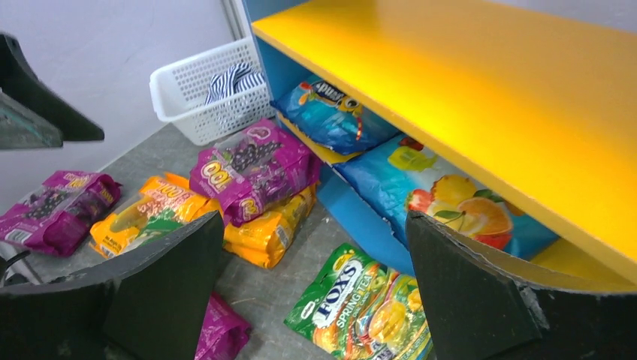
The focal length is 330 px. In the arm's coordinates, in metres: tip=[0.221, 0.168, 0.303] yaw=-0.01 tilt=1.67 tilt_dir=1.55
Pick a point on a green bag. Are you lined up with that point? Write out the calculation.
Green bag: at (357, 313)
Spot straight below the gripper: (320, 245)
Error right in the picture ≈ 0.008 m
Error up in the picture ≈ 0.065 m (measured parallel to the ground, though from here the point appears below the landing spot)
Picture right, in the arm's axes = (cos(yaw), sin(yaw)) = (cos(-0.01), sin(-0.01)) = (1.000, -0.010)
Picture up, in the arm's axes = (-sin(yaw), cos(yaw)) = (0.010, 1.000)
Move = error right × picture right + error up × picture up = 0.008 × (1.000, -0.010) + 0.065 × (0.010, 1.000) = (0.009, 0.065) m
New position = tip + move = (0.221, 0.168) + (0.009, 0.065) = (0.230, 0.233) m
Distance to move = √(0.009² + 0.065²) = 0.066 m
Lined up (within 0.02 m)? 0.066 ≥ 0.02, so no
